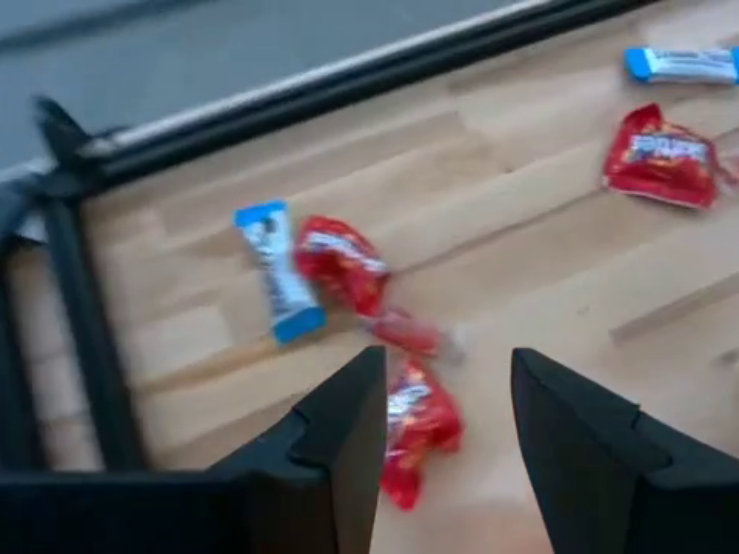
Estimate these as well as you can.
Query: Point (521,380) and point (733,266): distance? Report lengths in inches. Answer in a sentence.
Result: The estimated distance from point (733,266) to point (521,380) is 12.8 inches.
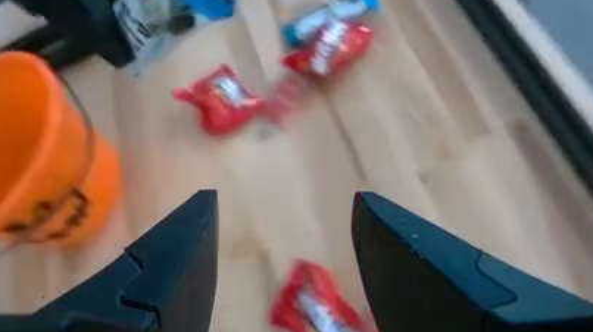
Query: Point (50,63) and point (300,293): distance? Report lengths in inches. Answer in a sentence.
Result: The estimated distance from point (300,293) to point (50,63) is 16.6 inches.
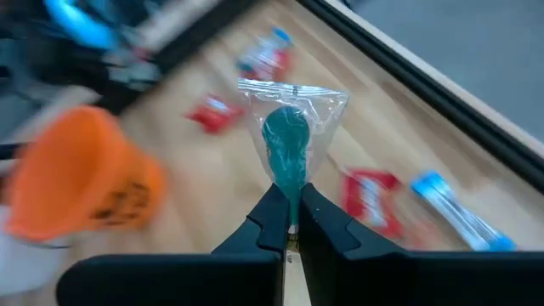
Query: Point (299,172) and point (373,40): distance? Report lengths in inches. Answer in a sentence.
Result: The estimated distance from point (373,40) to point (299,172) is 13.9 inches.
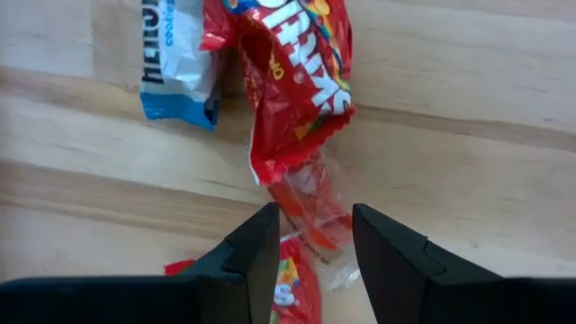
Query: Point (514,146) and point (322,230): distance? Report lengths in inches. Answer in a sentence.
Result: The estimated distance from point (322,230) to point (514,146) is 3.3 inches.
